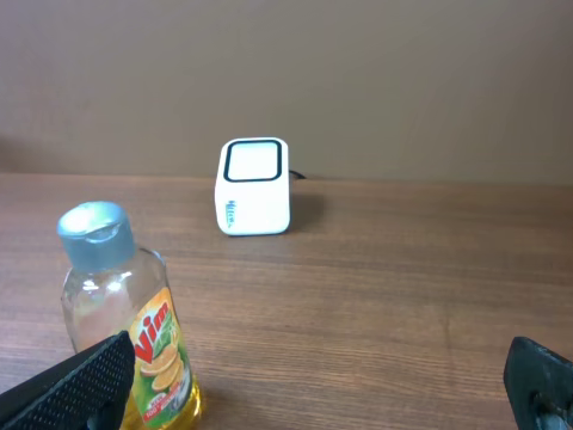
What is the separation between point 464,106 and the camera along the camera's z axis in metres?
0.54

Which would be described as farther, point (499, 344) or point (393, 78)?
point (393, 78)

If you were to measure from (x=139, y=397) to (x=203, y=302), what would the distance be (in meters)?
0.15

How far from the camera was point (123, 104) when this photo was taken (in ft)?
2.09

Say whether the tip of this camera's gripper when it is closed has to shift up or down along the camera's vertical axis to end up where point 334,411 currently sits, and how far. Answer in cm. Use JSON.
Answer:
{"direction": "down", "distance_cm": 10.3}

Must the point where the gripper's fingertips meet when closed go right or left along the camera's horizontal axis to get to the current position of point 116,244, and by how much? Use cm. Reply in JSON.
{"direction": "left", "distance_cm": 9.2}

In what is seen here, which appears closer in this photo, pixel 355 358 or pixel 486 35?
pixel 355 358

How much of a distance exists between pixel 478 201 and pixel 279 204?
11.29 inches

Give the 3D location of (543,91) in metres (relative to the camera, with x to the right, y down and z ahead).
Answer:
(0.356, -0.171, 0.503)

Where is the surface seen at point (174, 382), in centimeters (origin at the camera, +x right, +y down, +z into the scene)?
(-6.8, 10.3, 24.4)

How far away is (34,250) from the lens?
0.49 metres

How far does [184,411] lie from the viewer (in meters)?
0.26

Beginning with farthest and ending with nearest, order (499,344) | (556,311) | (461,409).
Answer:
(556,311)
(499,344)
(461,409)

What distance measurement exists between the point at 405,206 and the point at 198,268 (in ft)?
0.94

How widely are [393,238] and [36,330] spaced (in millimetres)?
374

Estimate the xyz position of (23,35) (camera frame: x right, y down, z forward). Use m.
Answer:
(-0.393, -0.270, 0.612)

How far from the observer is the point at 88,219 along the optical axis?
0.20 metres

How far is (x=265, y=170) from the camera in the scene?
50.1 centimetres

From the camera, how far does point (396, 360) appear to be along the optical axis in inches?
11.92

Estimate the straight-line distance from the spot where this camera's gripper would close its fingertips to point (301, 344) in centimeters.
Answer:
24.3

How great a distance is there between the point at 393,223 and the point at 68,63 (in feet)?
1.79

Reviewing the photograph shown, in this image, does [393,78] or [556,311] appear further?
[393,78]

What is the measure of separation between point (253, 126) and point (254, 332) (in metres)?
0.36

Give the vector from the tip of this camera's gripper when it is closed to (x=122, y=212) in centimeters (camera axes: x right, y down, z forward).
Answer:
(-9.1, -3.6, 11.1)

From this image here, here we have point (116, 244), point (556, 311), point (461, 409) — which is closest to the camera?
point (116, 244)

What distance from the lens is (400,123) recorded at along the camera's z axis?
0.56 m

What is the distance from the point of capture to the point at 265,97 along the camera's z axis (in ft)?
1.92
